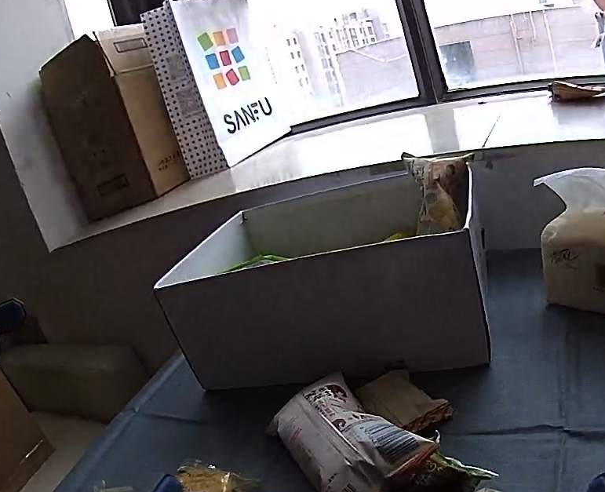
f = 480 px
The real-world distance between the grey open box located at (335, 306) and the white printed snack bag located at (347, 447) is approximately 5.7 in.
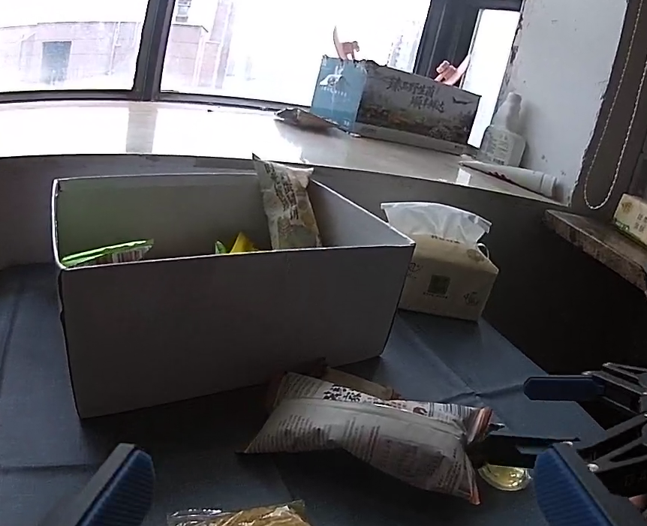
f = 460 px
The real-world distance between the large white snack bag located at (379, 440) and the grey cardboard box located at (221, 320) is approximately 5.4 in.
